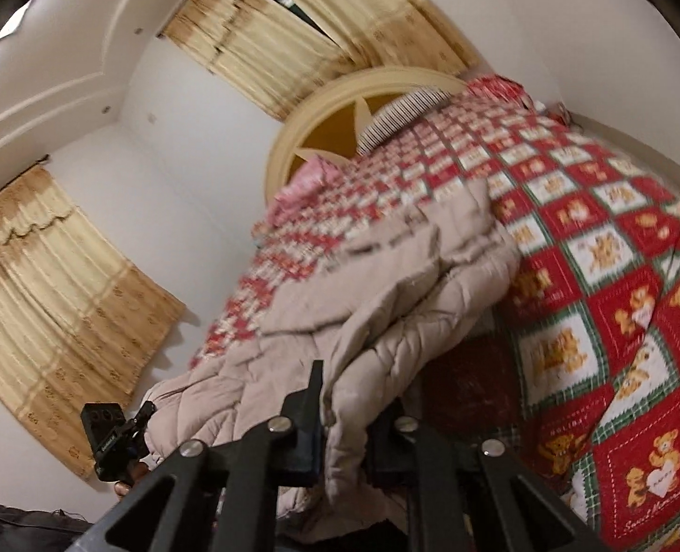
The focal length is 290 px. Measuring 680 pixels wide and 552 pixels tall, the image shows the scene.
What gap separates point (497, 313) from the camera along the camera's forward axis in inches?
11.00

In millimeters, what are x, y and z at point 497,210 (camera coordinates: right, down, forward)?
(253, -110, 407)

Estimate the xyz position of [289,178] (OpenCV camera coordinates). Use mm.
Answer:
(-385, -755, 2112)

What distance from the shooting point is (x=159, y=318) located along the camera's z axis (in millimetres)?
1692

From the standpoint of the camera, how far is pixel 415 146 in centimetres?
107.0

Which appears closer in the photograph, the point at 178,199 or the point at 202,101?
the point at 202,101

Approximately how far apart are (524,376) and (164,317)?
2072mm

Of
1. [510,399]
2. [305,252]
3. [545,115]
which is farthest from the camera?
[545,115]

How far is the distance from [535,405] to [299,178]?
6.199 feet

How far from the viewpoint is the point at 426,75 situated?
1.451m

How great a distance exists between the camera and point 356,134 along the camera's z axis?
5.971ft

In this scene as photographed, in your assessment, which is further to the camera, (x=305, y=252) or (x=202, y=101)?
(x=202, y=101)

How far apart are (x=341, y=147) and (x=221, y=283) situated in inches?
57.08

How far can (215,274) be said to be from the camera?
2.279 metres

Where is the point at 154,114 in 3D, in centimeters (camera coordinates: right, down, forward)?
(-164.5, -149.0, 187.7)

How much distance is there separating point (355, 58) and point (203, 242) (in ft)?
6.207

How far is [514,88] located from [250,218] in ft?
7.455

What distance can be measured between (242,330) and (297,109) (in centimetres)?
162.1

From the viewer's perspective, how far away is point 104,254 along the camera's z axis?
1498 mm

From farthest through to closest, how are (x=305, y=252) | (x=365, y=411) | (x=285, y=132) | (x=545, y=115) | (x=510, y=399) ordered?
(x=285, y=132), (x=545, y=115), (x=305, y=252), (x=510, y=399), (x=365, y=411)

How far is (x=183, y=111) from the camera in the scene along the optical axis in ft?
6.122

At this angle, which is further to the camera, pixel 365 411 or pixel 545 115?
pixel 545 115

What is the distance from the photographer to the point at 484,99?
108.5 cm
